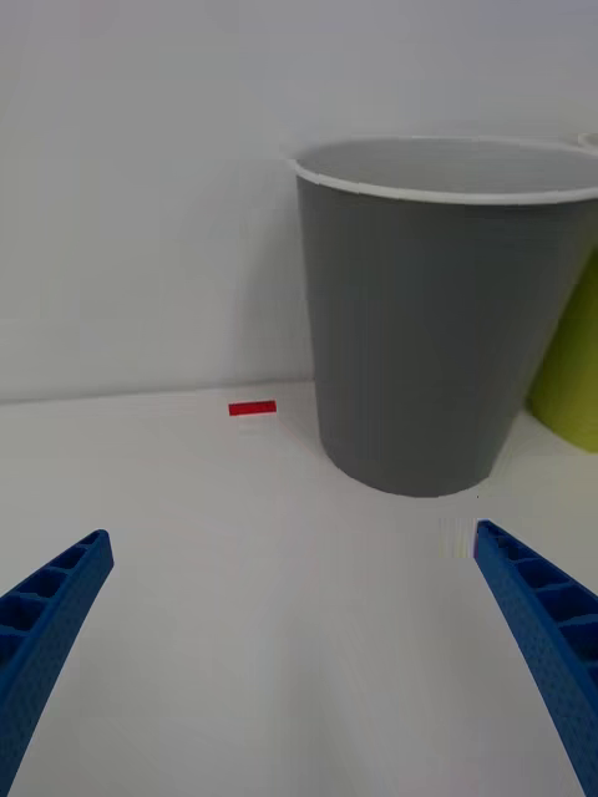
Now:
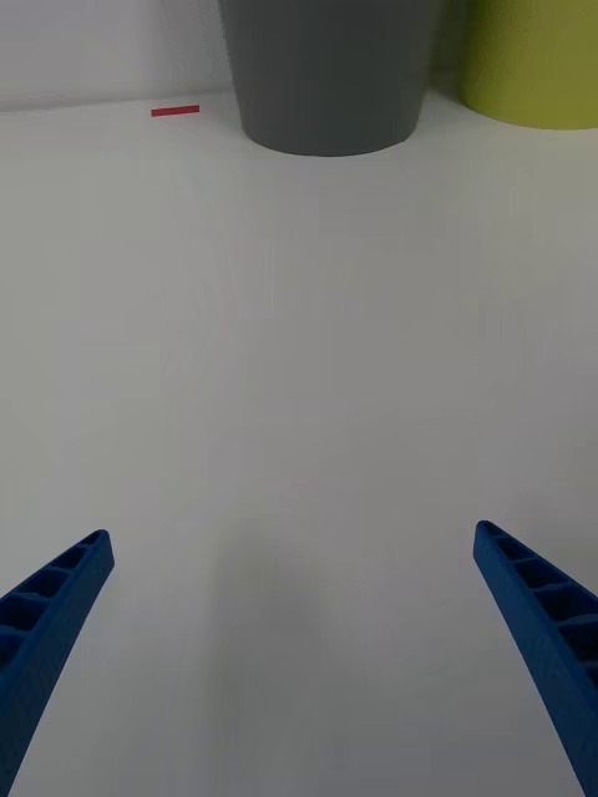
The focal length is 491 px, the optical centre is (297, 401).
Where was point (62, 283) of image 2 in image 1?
[148, 713]
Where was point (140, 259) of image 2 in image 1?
[231, 673]
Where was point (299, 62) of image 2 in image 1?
[395, 431]
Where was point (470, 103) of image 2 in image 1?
[545, 420]
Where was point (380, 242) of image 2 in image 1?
[492, 662]
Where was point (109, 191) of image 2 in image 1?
[192, 538]
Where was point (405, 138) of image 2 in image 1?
[488, 472]
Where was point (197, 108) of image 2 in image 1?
[273, 406]
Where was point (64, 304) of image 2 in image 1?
[150, 758]
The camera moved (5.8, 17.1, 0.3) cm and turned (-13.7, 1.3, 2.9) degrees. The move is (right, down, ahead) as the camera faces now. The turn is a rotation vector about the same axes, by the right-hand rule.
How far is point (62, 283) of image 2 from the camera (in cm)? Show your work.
Match in image 1: (148, 713)
Lens distortion: small
With the camera's turn undone = (148, 713) rotated by (13.7, -1.3, -2.9) degrees = (165, 575)
Disparity in y = 575 − 283 = 292 px
Pixels from centre = 575 − 401 = 174 px
Depth = (focal length × move down − pixels from centre × move ahead) ÷ disparity = (491 × 17.1 − 174 × 0.3) ÷ 292 = (8396.1 − 52.2) ÷ 292 = 8343.9 ÷ 292 = 28.6 cm
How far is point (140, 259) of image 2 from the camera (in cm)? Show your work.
Match in image 1: (231, 673)
Lens distortion: small
With the camera's turn undone = (231, 673) rotated by (13.7, -1.3, -2.9) degrees = (236, 539)
Disparity in y = 539 − 259 = 280 px
Pixels from centre = 539 − 401 = 138 px
Depth = (focal length × move down − pixels from centre × move ahead) ÷ disparity = (491 × 17.1 − 138 × 0.3) ÷ 280 = (8396.1 − 41.4) ÷ 280 = 8354.7 ÷ 280 = 29.8 cm
